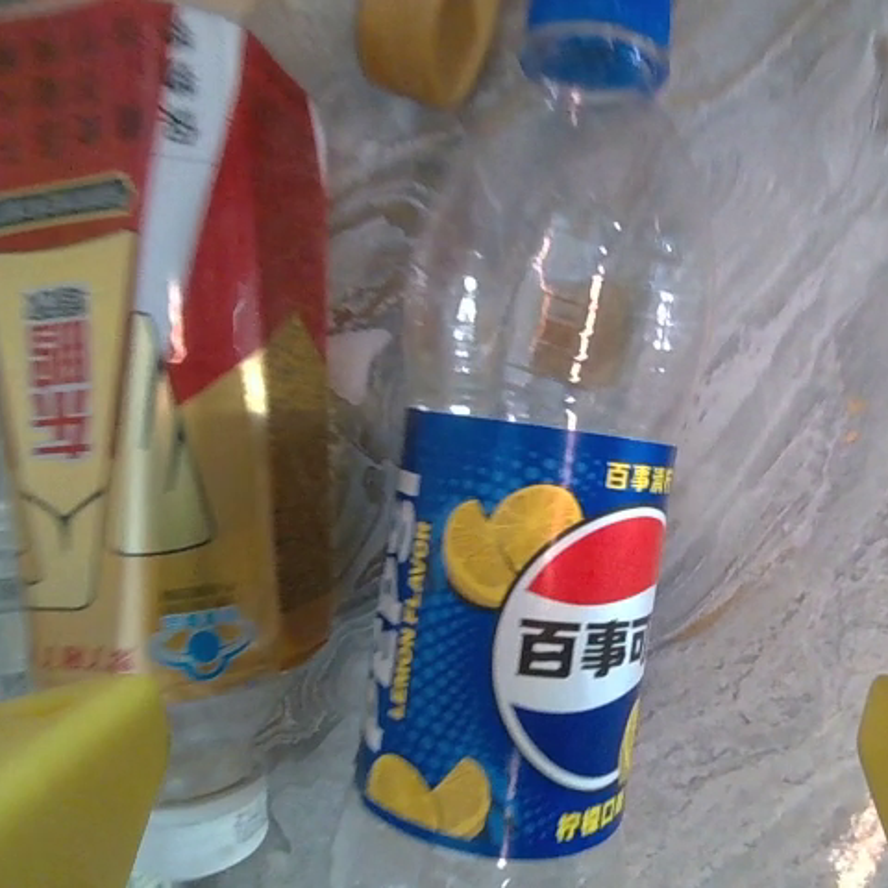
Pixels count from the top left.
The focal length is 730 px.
Would a coin placed midway between the blue-labelled Pepsi bottle at (531,631) and the red-and-gold bottle at (141,369) be on the left of the red-and-gold bottle at (141,369) in the photo? No.
Is the x-value of the blue-labelled Pepsi bottle at (531,631) larger than that of the red-and-gold bottle at (141,369) in the image? Yes.
